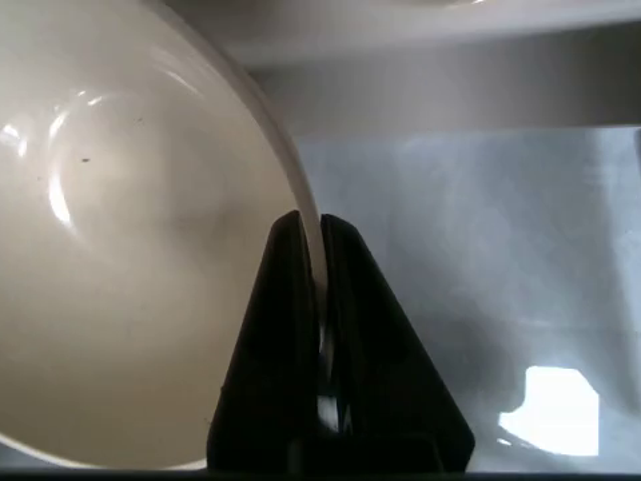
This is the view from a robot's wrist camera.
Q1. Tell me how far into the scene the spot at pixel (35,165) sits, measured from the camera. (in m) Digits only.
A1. 0.153

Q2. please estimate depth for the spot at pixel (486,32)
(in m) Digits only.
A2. 0.487

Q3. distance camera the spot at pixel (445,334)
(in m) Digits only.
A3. 0.648

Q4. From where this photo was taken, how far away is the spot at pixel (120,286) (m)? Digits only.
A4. 0.162

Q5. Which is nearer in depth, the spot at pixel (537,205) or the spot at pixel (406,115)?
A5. spot at pixel (406,115)

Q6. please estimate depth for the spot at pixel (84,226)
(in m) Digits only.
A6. 0.162

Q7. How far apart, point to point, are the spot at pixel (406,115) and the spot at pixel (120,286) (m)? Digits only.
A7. 0.424

